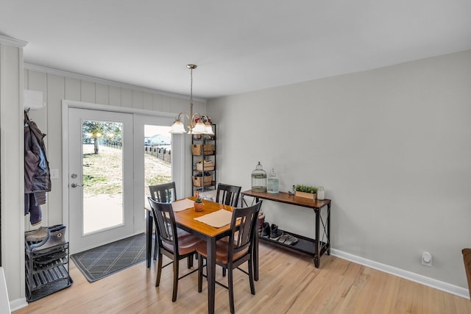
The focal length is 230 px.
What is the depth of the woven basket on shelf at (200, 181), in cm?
435.7
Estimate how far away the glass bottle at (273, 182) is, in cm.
348.0
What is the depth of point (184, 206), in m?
2.895
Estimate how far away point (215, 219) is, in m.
2.371
